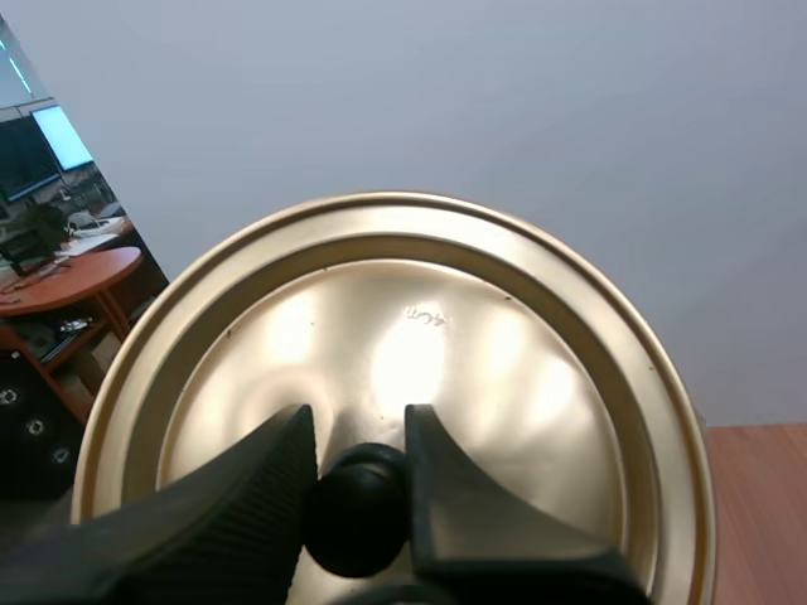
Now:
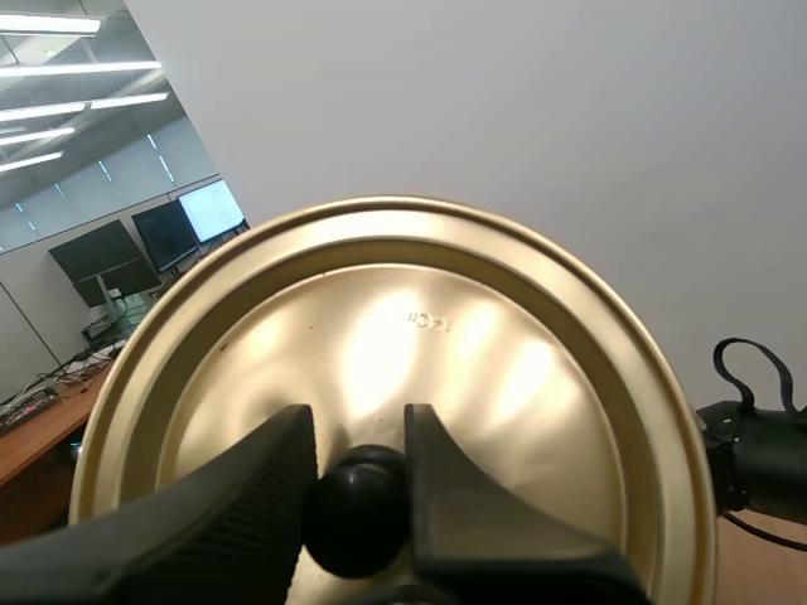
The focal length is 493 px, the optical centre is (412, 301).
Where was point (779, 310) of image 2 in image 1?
[666, 295]
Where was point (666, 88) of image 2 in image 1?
[583, 53]
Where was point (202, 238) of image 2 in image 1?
[66, 166]
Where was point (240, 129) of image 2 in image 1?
[74, 38]
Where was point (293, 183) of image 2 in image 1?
[150, 118]
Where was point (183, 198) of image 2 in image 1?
[37, 115]
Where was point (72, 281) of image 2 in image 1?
out of view
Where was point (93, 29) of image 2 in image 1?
out of view
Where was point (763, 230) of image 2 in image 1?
[661, 215]
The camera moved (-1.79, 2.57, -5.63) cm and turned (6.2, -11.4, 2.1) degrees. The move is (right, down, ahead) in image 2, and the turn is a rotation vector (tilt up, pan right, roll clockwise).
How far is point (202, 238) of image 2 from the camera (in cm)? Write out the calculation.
Match in image 1: (66, 166)
Lens distortion: small
Corrected for the turn = (66, 166) rotated by (-6.2, 11.4, -2.1) degrees = (198, 243)
Parallax in y = 243 - 238 = 5 px, too small to triangulate
Estimated depth ≈ 348.7 cm
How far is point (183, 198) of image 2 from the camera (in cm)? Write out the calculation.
Match in image 1: (37, 115)
Lens distortion: small
Corrected for the turn = (37, 115) rotated by (-6.2, 11.4, -2.1) degrees = (177, 201)
Parallax in x = 177 - 183 = -6 px, too small to triangulate
Estimated depth ≈ 341.5 cm
